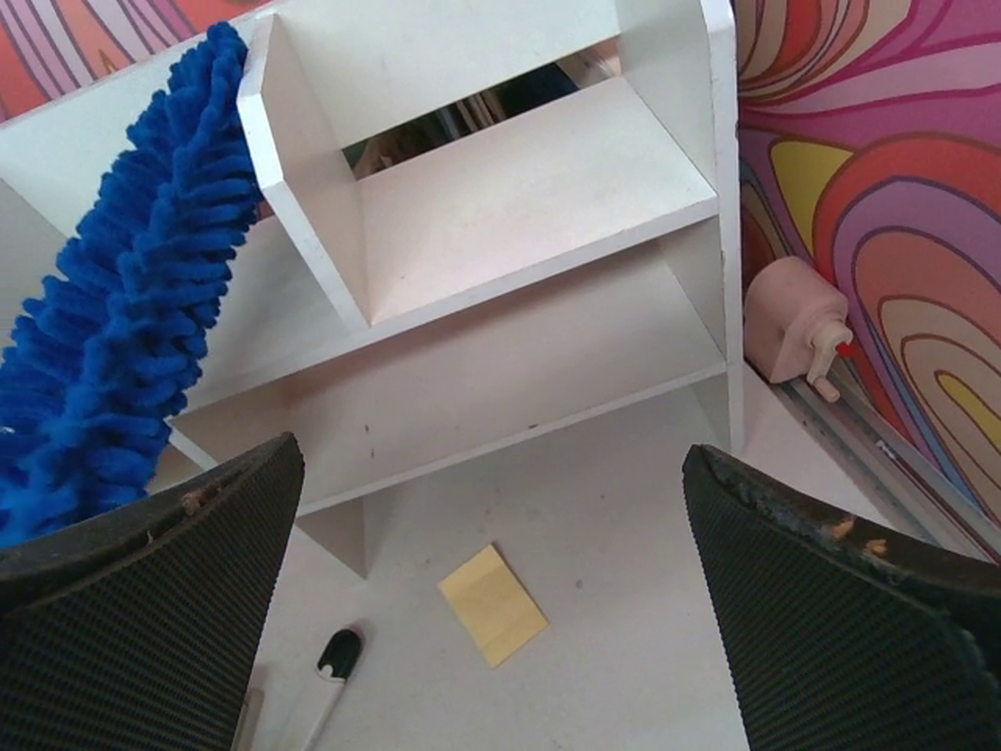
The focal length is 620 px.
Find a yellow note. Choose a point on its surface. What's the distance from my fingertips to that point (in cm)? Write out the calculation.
Where the fingertips would meet: at (492, 454), depth ≈ 14.9 cm
Yellow note: at (491, 603), depth ≈ 46.2 cm
Forward = object depth − fingertip depth = 46.2 − 14.9 = 31.3 cm
Right of the fingertips ≈ -0.4 cm
Down from the fingertips ≈ 14.8 cm
Straight-line distance = √(forward² + right² + down²) = √(31.3² + (-0.4)² + 14.8²) = 34.6 cm
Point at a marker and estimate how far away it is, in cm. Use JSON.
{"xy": [315, 704], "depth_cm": 44.6}
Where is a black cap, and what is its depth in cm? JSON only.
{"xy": [341, 653], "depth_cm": 46.1}
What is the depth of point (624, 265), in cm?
46.7
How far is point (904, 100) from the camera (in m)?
0.330
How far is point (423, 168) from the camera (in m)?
0.393
